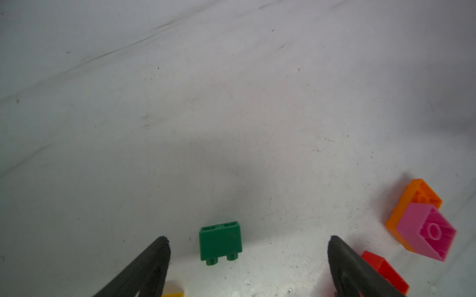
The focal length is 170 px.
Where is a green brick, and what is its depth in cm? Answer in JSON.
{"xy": [220, 237], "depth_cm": 12.7}
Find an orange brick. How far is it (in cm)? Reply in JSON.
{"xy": [419, 193], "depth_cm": 17.8}
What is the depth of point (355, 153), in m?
0.181
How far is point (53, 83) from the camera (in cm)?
13.8
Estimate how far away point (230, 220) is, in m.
0.145
